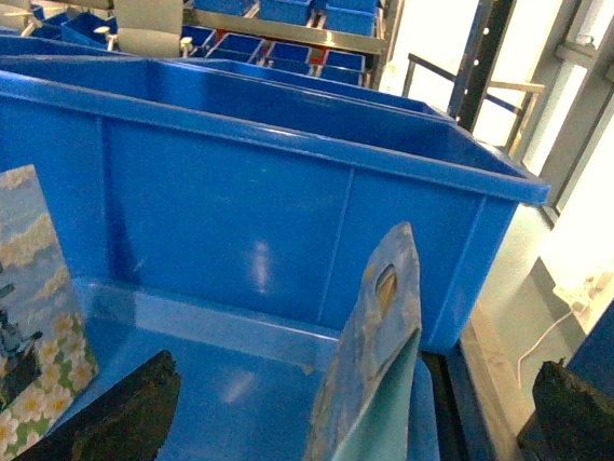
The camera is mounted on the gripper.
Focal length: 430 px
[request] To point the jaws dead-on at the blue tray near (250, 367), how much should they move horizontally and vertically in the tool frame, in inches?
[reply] To line the gripper up with the blue tray near (250, 367) in its own frame, it should move 2.7 inches to the left and 6.9 inches down.
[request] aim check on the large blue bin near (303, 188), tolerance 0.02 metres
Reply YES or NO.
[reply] NO
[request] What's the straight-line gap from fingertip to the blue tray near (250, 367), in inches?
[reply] 10.4 inches, roughly.
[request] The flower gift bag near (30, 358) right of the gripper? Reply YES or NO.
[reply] NO
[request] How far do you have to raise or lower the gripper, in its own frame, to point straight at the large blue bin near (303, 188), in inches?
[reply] For the arm to point straight at the large blue bin near (303, 188), its up/down shift in the tool frame is 1.6 inches down.
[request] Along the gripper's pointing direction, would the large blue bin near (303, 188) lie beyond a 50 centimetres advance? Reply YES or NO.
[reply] NO
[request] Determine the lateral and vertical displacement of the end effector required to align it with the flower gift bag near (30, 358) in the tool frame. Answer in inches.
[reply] It's 6.9 inches to the left and 3.8 inches down in the gripper's frame.
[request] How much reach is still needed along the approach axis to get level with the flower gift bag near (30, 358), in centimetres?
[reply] 10.6 centimetres from the fingertips.
